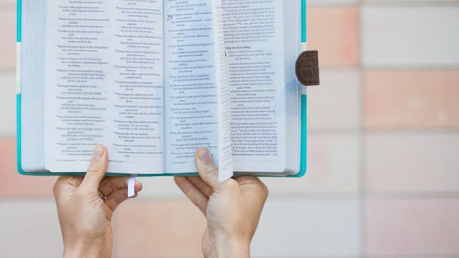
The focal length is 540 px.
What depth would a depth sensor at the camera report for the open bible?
Approx. 0.651 metres.
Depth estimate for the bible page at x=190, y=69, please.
Approx. 0.643 metres.
